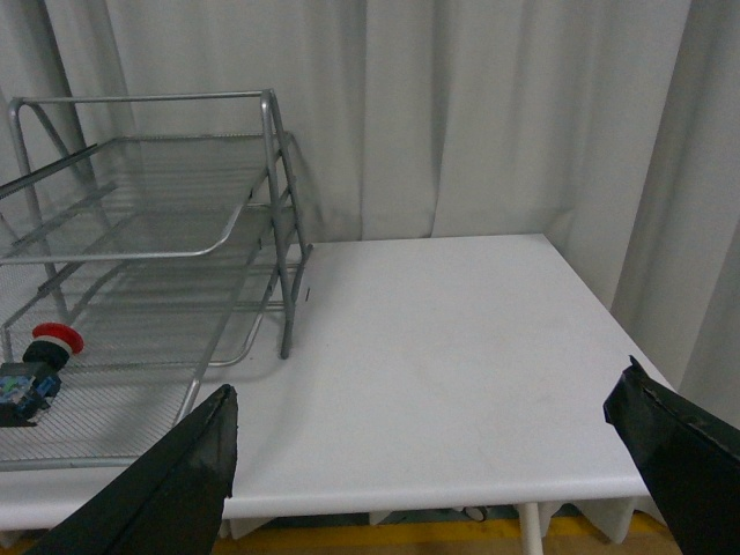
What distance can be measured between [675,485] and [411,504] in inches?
12.91

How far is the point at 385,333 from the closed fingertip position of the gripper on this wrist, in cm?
47.5

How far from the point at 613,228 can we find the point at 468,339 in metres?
0.347

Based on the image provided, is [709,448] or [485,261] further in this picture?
[485,261]

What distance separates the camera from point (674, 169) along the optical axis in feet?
2.296

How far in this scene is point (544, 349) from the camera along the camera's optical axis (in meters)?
0.540

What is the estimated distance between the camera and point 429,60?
0.633 meters

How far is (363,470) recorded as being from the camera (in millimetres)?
401

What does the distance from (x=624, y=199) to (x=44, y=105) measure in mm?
834

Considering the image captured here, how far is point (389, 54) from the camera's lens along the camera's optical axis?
0.621 m

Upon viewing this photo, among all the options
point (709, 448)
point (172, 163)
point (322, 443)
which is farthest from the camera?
point (172, 163)

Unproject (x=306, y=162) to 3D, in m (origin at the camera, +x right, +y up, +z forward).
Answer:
(-0.097, 0.185, 0.706)

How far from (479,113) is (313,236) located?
325mm

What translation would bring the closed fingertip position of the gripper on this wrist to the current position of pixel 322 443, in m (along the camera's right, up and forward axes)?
(-0.053, -0.126, 0.327)

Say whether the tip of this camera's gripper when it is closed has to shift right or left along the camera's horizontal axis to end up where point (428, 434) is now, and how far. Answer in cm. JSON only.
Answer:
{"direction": "right", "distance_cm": 4.7}

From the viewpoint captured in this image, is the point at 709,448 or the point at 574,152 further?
the point at 574,152

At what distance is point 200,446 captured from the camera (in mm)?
81

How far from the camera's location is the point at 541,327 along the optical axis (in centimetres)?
57.9

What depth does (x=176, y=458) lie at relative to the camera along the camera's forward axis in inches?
2.98

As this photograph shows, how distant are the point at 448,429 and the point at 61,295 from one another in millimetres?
519

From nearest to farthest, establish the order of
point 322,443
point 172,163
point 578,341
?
point 322,443, point 578,341, point 172,163

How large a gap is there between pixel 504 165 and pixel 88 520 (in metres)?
0.731

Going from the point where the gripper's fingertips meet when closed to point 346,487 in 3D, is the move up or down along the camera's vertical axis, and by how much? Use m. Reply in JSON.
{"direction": "down", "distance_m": 0.149}

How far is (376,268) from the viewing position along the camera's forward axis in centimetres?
71.0

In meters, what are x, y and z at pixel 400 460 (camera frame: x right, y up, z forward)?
(0.027, -0.158, 0.408)

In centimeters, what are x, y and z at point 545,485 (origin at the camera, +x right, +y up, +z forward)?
(14.6, -16.8, 38.1)
